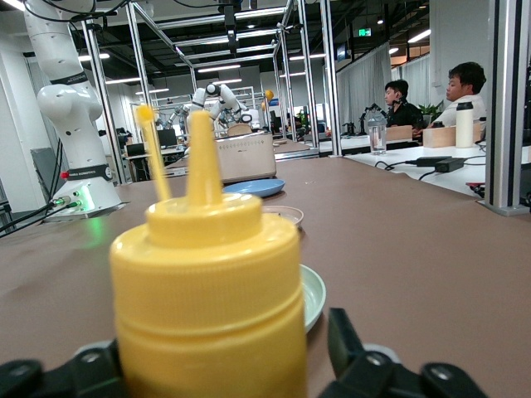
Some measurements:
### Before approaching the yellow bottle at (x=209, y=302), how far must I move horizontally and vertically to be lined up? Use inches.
0.2 left; 1.6 up

